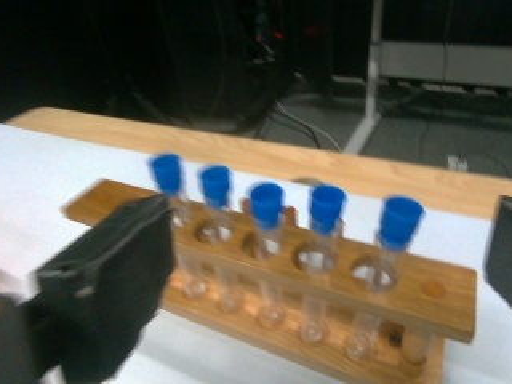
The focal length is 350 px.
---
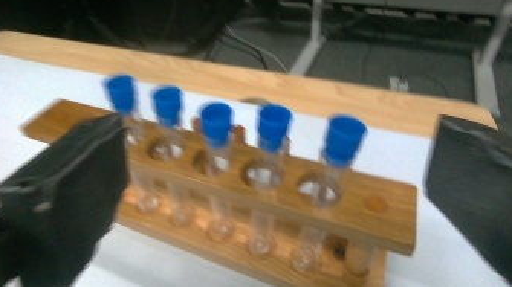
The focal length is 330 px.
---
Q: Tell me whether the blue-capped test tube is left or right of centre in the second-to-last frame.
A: left
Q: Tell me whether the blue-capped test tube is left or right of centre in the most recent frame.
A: left
